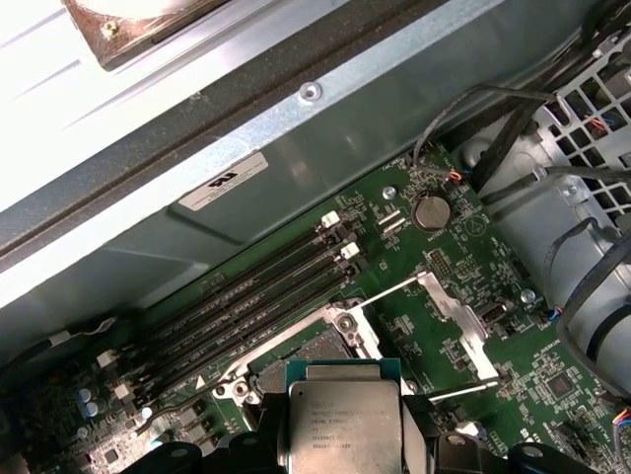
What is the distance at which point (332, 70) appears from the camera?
8.8 centimetres

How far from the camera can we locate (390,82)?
0.126 m

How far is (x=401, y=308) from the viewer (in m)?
0.228

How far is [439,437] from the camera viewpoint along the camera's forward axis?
0.108 m

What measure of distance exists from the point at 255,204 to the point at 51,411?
0.184 m

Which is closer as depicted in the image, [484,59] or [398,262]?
[484,59]

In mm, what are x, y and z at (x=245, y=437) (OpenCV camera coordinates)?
(-20, 57, 112)

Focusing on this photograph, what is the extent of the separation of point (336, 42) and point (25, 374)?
0.236 metres

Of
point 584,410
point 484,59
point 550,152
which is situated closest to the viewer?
point 484,59

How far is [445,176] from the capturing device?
0.230 meters

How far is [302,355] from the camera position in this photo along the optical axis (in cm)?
22.4

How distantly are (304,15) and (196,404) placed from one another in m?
0.263

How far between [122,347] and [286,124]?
7.66 inches

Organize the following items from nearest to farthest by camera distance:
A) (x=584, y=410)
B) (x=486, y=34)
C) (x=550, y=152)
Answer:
(x=486, y=34) → (x=584, y=410) → (x=550, y=152)

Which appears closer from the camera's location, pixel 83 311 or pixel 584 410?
pixel 83 311

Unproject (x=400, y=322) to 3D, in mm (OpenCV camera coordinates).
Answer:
(50, 47, 228)

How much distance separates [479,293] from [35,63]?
1.104 ft

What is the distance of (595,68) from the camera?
18.9cm

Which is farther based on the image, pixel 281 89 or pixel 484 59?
pixel 484 59

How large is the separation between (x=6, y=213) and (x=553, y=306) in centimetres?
22.8

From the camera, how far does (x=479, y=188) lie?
0.805 feet

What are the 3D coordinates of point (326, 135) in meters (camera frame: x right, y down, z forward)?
(0.004, -0.038, 0.139)

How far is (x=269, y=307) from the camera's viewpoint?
229mm
